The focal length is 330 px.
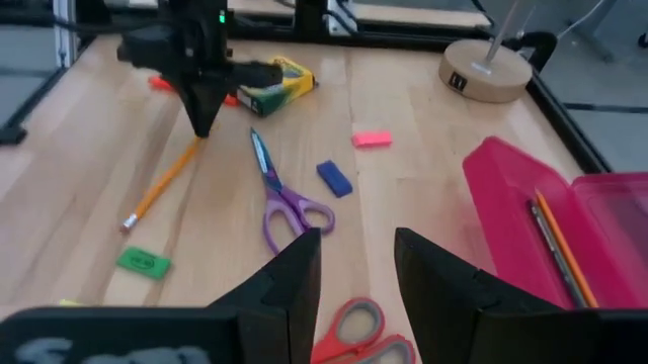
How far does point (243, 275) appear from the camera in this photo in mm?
301

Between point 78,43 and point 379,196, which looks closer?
point 379,196

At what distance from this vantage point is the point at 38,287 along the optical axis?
28.0cm

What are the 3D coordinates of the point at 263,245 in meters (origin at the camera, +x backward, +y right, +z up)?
(-0.323, -0.060, -0.060)

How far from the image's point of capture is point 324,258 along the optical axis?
1.045 feet

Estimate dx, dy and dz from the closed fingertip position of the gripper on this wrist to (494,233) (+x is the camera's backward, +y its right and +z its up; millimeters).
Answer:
(-170, 135, -23)

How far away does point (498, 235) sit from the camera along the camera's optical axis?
27.5 centimetres

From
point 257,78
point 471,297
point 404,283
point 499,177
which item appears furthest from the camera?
point 257,78

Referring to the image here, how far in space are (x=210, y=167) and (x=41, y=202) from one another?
0.558 feet

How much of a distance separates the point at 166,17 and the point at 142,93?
0.580 feet

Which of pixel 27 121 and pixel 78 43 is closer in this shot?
pixel 27 121

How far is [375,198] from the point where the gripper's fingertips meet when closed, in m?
0.265

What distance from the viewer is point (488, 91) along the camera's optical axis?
49.1cm

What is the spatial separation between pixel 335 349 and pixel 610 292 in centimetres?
25.9

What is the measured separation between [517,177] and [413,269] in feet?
1.119

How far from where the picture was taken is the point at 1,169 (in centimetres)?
35.7

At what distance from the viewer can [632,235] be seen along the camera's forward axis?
1.154ft

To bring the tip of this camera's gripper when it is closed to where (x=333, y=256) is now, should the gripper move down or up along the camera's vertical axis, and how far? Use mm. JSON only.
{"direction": "down", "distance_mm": 52}

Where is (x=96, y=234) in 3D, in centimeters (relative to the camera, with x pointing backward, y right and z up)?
(-31.7, -22.3, -4.8)

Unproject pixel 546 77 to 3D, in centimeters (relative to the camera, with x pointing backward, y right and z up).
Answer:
(-220.9, 150.6, 73.0)

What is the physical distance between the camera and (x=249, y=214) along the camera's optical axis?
344mm

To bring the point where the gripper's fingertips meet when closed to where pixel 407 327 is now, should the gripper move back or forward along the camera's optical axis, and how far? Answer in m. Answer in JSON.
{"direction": "forward", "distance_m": 0.174}

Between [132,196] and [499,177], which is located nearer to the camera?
[499,177]

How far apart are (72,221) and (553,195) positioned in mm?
511

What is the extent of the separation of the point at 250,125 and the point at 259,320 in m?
0.411

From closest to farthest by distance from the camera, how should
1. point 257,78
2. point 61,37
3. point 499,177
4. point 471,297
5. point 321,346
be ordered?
point 471,297 → point 321,346 → point 499,177 → point 257,78 → point 61,37

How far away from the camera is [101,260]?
30.0 centimetres
